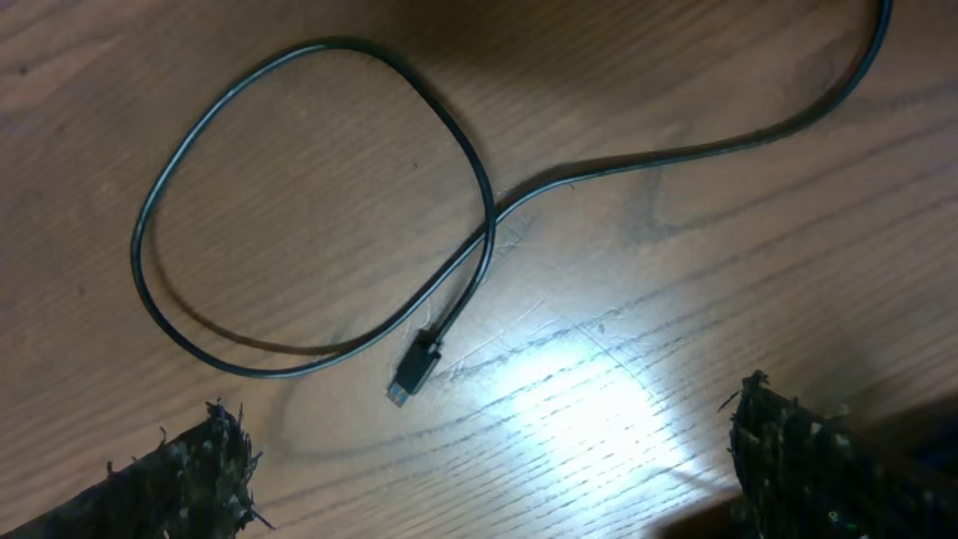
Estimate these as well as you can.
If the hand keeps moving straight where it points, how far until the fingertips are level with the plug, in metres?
About 0.140 m, forward only.
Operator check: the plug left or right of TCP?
That's left.
